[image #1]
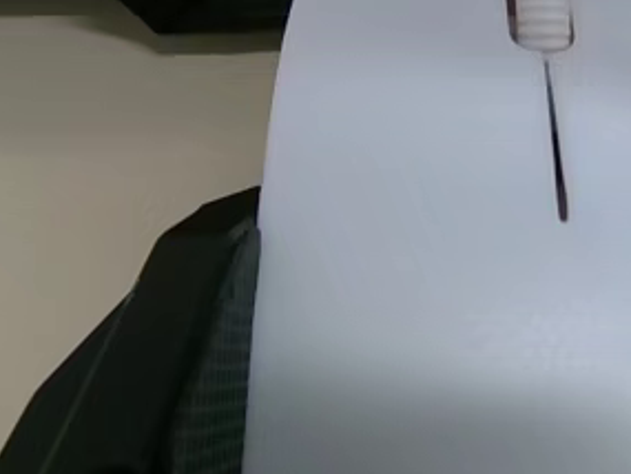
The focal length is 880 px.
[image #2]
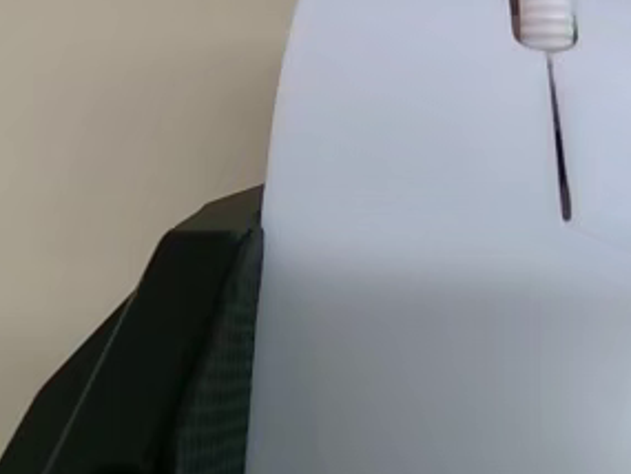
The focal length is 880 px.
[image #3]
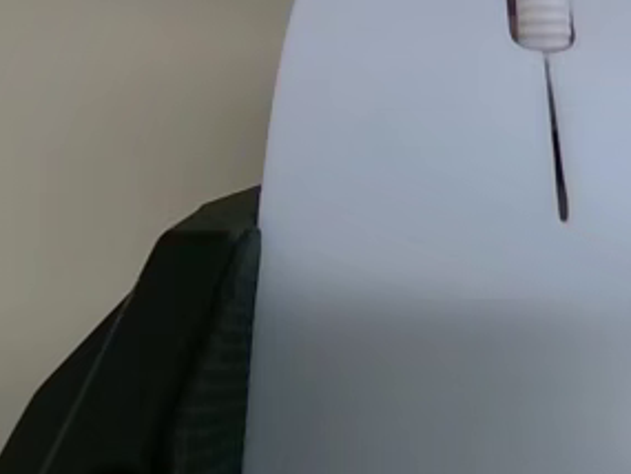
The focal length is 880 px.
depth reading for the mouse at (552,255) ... 2.9 in
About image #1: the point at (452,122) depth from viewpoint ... 3.4 in
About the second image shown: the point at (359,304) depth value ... 3.1 in
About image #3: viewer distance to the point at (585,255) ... 2.9 in
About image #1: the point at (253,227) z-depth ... 3.3 in
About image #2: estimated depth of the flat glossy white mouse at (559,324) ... 2.9 in
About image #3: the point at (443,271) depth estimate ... 3.0 in
